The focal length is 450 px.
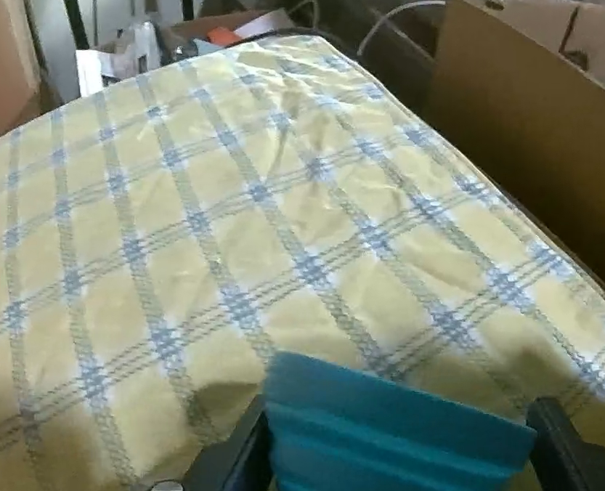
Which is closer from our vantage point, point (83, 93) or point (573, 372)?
point (573, 372)

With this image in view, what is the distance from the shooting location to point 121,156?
211mm

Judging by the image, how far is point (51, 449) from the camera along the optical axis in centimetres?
11.9

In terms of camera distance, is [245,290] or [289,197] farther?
[289,197]

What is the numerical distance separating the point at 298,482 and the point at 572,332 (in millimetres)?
118

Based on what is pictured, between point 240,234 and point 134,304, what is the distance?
4.9cm

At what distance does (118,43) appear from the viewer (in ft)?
1.850

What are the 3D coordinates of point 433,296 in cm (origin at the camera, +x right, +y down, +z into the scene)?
(4.7, 1.8, 15.4)

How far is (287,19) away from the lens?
2.195 feet

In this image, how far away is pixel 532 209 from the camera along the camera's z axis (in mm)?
214

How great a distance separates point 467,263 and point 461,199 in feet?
0.120

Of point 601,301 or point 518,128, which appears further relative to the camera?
point 518,128

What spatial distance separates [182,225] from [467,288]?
0.375 feet

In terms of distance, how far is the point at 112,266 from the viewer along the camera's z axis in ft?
0.545

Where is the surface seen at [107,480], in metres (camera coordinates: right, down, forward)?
(-0.063, 0.067, 0.114)

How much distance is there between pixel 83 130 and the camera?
0.229m

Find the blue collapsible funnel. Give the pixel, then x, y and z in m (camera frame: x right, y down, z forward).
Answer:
(379,476), at (0.013, 0.043, 0.074)

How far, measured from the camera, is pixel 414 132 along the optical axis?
0.219 m
